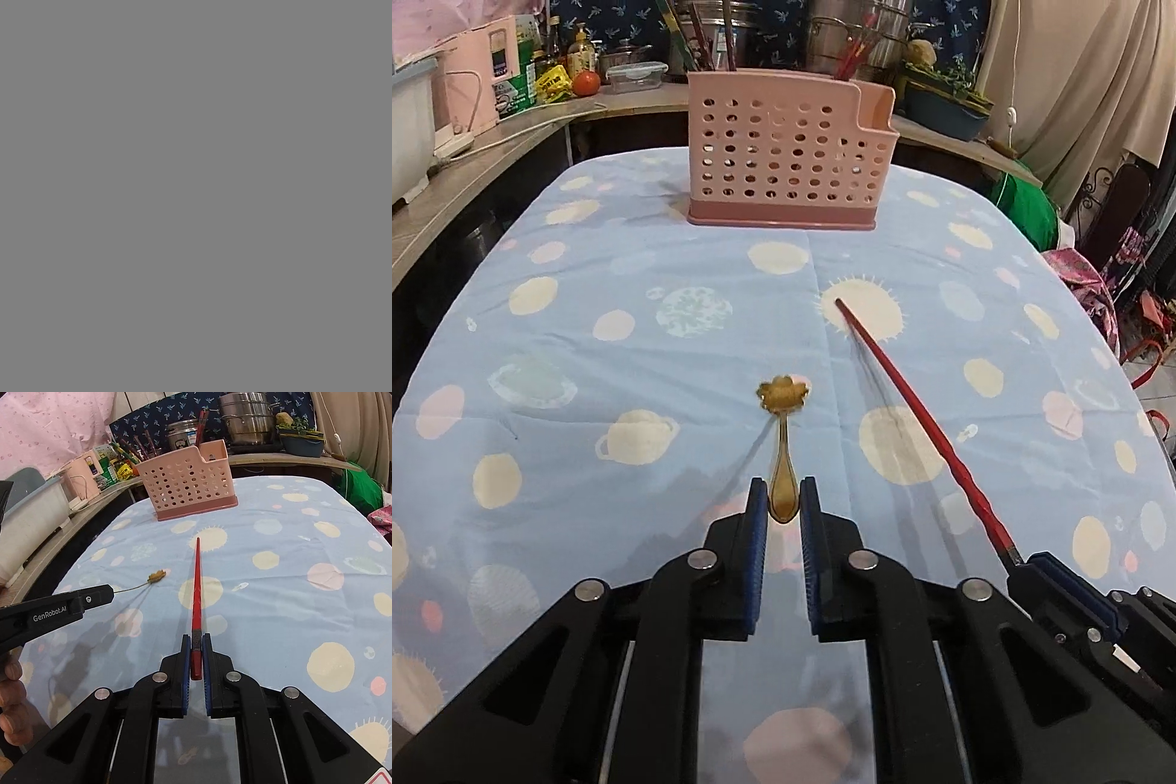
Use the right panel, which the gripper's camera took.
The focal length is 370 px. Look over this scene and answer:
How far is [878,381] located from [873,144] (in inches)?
8.50

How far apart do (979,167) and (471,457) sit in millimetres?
1118

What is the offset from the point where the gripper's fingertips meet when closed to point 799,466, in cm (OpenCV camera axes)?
(0.9, 0.4, 5.9)

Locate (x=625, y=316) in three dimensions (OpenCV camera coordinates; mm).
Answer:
(-109, -53, 236)

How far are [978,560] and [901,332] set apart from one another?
16.3 centimetres

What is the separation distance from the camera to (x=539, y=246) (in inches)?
10.95

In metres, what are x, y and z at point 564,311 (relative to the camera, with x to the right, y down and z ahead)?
(-0.161, -0.059, 0.233)

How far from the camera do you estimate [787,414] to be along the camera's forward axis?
0.207 meters

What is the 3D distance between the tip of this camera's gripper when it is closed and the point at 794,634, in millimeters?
75

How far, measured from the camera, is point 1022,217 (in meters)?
0.838

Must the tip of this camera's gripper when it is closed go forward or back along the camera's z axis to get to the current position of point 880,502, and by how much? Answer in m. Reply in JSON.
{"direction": "forward", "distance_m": 0.052}

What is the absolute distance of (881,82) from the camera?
690mm

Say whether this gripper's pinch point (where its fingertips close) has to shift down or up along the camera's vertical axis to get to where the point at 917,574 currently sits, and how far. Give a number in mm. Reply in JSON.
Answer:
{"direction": "down", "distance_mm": 57}

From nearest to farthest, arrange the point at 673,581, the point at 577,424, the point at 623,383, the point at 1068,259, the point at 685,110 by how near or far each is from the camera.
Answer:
1. the point at 673,581
2. the point at 577,424
3. the point at 623,383
4. the point at 685,110
5. the point at 1068,259

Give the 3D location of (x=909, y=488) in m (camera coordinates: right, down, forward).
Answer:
(0.068, 0.052, 0.189)

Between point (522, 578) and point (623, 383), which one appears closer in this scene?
point (522, 578)

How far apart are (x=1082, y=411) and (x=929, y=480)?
0.180m

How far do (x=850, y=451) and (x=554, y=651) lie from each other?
171mm

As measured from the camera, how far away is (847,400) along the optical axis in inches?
8.58

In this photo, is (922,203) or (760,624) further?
(922,203)

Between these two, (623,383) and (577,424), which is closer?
(577,424)

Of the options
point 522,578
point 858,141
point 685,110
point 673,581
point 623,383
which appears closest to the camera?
point 673,581

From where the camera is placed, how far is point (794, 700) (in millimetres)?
121

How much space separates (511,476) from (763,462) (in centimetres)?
14.4

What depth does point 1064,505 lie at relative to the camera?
188 mm

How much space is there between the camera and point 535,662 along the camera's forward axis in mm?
44

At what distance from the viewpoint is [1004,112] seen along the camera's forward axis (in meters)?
0.801
